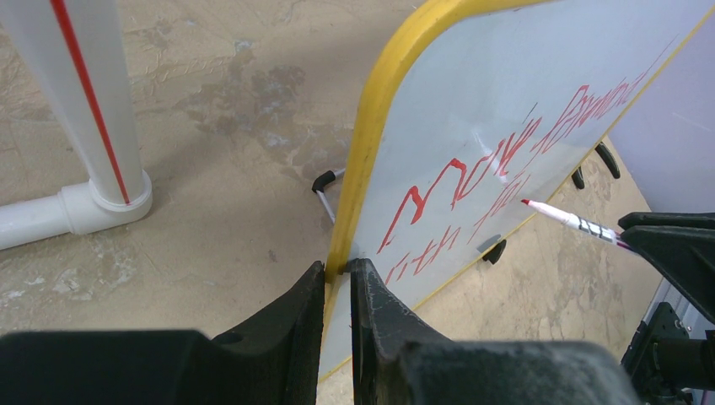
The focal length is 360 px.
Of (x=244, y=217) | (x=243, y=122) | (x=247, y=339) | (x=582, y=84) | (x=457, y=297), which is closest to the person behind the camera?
(x=247, y=339)

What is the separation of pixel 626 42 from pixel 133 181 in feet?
0.920

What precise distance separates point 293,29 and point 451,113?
12.99 inches

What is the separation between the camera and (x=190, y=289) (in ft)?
0.885

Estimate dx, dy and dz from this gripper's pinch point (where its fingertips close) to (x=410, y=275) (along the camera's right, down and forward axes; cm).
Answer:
(3.7, 1.9, 7.7)

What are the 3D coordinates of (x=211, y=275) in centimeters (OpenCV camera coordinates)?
(-11.8, 5.4, 27.9)

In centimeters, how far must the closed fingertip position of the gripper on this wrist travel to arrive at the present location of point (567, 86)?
13.4

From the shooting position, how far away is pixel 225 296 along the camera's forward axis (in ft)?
0.919

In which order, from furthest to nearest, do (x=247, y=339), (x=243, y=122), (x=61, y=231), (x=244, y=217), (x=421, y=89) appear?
(x=243, y=122), (x=244, y=217), (x=61, y=231), (x=421, y=89), (x=247, y=339)

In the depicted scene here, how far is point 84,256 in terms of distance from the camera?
0.245m

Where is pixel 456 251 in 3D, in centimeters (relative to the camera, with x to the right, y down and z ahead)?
(7.1, 3.5, 27.7)

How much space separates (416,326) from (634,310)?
613 millimetres

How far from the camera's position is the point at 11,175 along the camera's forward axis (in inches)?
9.42

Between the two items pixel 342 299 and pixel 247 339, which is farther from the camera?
pixel 342 299

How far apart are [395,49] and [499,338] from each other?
414 millimetres

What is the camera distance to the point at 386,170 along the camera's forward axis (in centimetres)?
10.7

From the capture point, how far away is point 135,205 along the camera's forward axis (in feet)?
0.757

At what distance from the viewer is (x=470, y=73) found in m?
0.102

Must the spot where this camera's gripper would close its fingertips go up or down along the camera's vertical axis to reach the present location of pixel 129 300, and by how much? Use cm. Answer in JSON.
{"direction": "down", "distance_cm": 4.2}

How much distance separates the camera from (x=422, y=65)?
84 mm

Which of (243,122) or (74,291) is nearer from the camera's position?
(74,291)

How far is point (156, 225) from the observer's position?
0.271 meters

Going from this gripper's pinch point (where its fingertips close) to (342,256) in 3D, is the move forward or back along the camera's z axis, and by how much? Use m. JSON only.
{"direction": "back", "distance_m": 0.019}

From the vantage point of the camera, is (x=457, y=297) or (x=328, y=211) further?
(x=457, y=297)

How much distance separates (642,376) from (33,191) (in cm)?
68.9

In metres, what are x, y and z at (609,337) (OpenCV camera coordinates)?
(0.337, 0.181, 0.490)

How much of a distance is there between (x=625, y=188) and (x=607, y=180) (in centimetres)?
5.3
